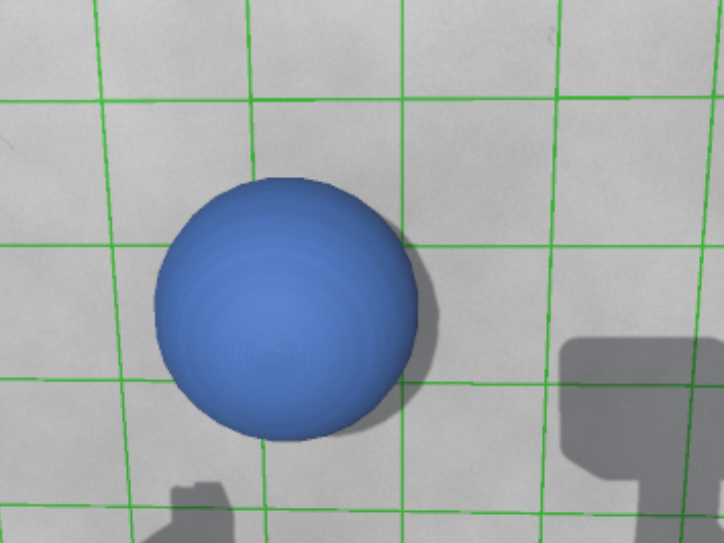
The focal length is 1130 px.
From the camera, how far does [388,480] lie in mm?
287

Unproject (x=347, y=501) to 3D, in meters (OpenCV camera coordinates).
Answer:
(-0.004, 0.058, 0.289)

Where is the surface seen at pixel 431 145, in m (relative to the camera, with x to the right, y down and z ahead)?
(0.016, -0.029, 0.261)

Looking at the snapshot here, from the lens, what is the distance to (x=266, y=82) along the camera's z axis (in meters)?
0.26

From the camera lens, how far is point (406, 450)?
0.28m

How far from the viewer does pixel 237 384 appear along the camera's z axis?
22.1 centimetres

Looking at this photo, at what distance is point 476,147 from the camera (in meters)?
0.26

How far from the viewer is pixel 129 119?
26.2 cm

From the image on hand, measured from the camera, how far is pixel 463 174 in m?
0.26

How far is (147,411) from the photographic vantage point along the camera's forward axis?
0.28 metres
